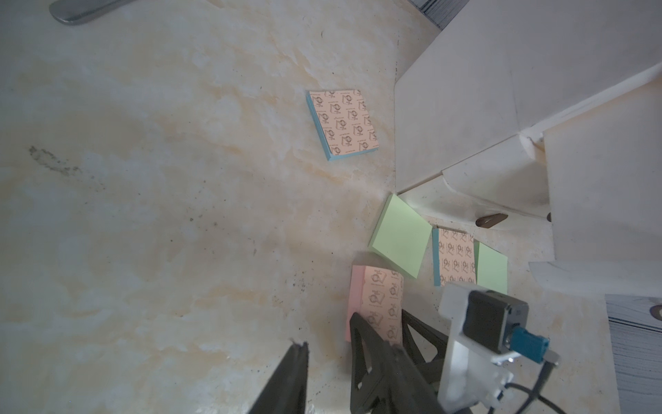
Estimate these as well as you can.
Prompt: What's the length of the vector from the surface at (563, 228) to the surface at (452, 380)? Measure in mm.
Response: 130

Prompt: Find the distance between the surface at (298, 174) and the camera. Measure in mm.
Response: 259

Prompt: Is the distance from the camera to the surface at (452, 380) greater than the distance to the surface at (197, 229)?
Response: No

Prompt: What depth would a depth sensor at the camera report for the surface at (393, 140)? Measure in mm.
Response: 336

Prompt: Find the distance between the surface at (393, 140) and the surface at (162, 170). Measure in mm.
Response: 279

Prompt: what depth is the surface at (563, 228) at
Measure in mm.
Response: 168

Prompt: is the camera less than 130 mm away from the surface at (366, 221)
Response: No

